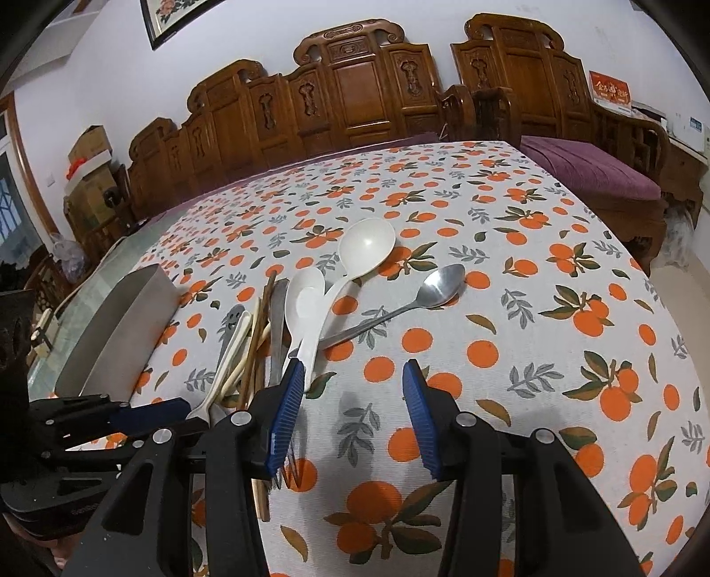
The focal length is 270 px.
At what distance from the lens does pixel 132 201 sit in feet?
4.866

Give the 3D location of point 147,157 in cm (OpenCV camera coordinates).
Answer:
(-142.0, -97.6, 128.8)

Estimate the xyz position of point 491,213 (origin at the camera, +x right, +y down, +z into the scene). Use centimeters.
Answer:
(15.6, -9.7, 27.2)

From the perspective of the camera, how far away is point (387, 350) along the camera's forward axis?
18.0 cm

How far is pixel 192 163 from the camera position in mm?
1278

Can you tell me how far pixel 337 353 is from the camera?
0.189m

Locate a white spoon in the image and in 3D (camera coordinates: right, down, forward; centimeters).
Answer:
(306,311), at (-3.7, 0.9, 21.7)

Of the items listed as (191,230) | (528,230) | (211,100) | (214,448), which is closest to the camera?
(214,448)

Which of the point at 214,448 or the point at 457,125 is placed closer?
the point at 214,448

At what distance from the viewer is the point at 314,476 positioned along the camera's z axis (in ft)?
0.421

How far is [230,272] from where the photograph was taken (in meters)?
0.311

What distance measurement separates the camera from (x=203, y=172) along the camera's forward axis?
1298 mm

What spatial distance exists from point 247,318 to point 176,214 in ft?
2.323

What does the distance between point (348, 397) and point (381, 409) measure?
0.023 metres

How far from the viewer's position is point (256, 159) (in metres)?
1.215

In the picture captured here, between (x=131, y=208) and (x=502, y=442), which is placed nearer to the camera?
(x=502, y=442)

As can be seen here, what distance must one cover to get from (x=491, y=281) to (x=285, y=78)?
1378 mm

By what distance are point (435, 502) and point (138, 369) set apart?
29.2 centimetres
